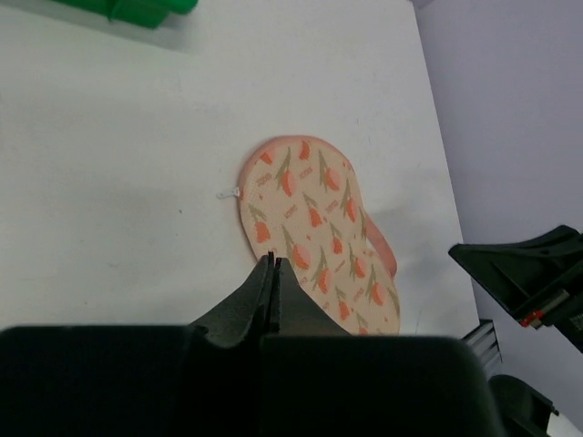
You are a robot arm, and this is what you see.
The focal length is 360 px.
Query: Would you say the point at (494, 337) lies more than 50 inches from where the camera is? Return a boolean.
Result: false
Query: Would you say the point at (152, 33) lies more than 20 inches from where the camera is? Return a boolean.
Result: false
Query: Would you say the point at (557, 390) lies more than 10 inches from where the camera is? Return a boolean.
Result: true
